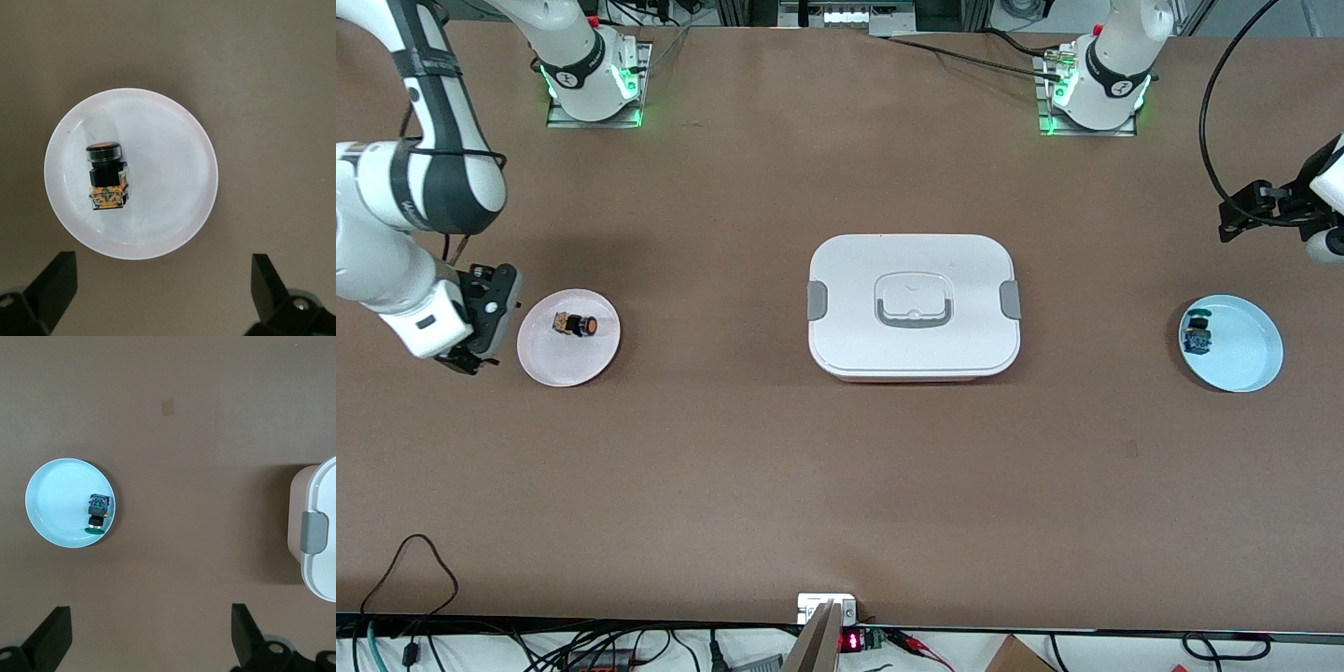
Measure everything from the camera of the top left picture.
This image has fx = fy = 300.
In this image, the orange switch at column 107, row 176 sits on the gripper's left.
Viewed through the wrist-mounted camera, the orange switch at column 107, row 176 is displaced vertically from the gripper's boresight by 19 mm up.
